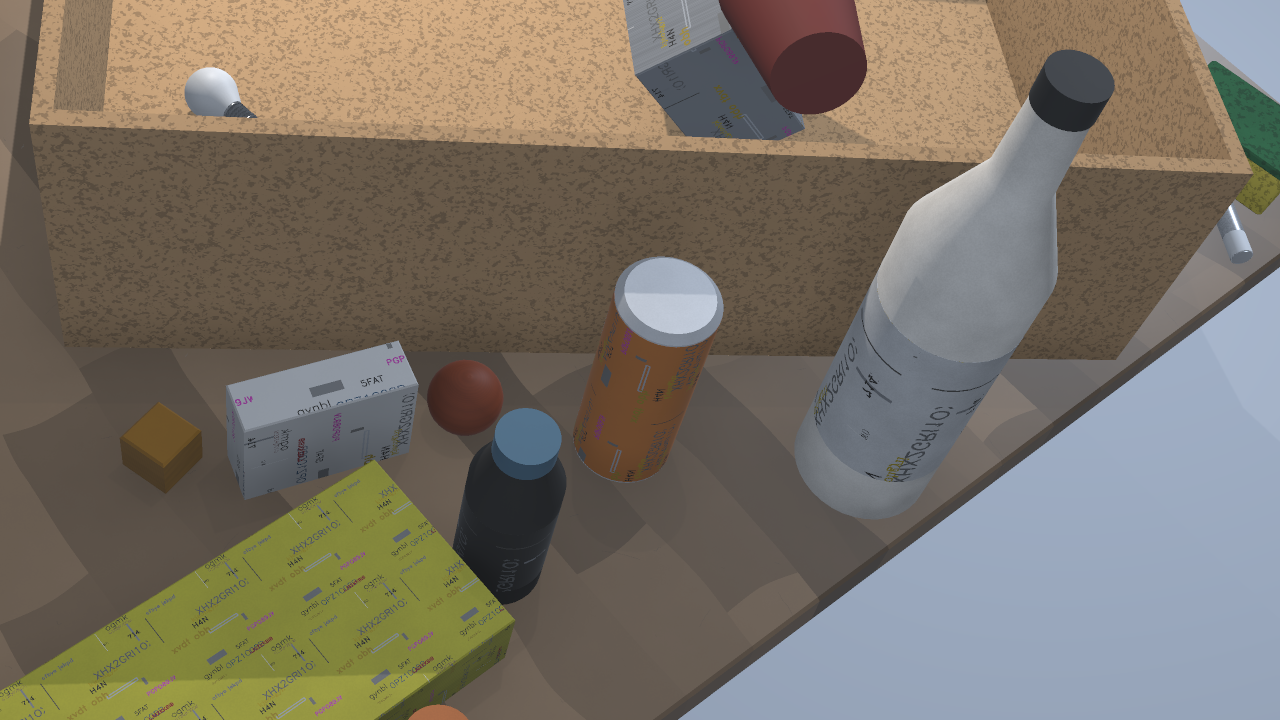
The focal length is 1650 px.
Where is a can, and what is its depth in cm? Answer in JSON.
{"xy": [646, 367], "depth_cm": 78.4}
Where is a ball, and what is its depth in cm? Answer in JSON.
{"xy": [465, 397], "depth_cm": 84.1}
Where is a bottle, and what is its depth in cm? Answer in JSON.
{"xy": [948, 306], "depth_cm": 74.2}
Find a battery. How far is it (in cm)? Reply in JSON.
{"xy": [1234, 236], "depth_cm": 105.1}
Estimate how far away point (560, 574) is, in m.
0.835
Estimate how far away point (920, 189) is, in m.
0.831
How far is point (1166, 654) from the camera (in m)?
1.942
